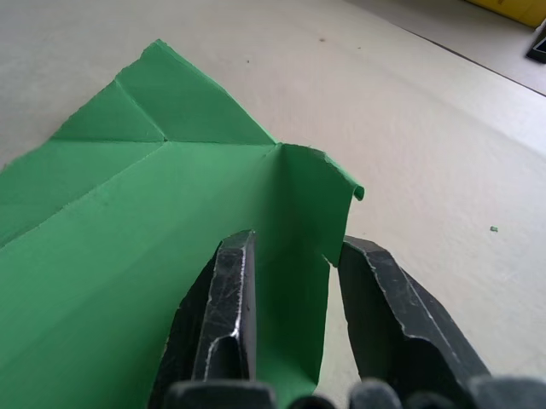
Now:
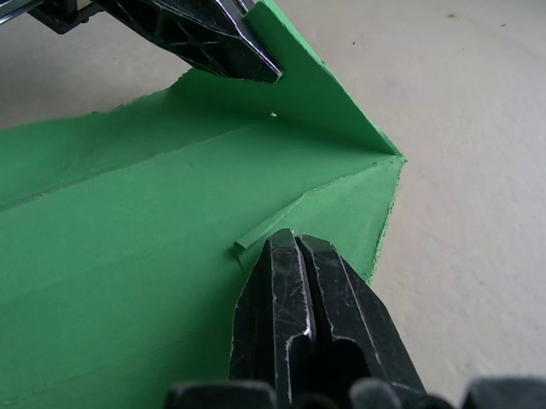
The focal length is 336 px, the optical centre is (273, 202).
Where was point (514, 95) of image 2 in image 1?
[376, 96]
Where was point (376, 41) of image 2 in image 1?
[268, 58]
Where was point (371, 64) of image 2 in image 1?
[266, 77]
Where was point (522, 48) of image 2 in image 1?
[377, 62]
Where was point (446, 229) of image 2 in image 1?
hidden
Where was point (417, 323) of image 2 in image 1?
hidden
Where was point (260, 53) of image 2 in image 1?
moved
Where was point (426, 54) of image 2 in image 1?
[309, 68]
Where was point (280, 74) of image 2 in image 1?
moved
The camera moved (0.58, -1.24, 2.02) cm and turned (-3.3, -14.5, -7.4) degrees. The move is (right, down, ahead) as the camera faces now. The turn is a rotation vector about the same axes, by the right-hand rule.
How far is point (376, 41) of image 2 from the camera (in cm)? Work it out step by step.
Match in image 1: (268, 58)
Lens distortion: small
Without the rotation = (268, 58) rotated by (3.3, 14.5, 7.4) degrees = (377, 35)
Parallax in y = 35 - 41 = -6 px, too small to triangulate
Depth by eye ≈ 16.8 cm
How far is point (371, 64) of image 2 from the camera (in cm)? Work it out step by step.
Match in image 1: (266, 77)
Lens distortion: small
Without the rotation = (266, 77) rotated by (3.3, 14.5, 7.4) degrees = (372, 56)
Parallax in y = 56 - 64 = -8 px, too small to triangulate
Depth by eye ≈ 15.9 cm
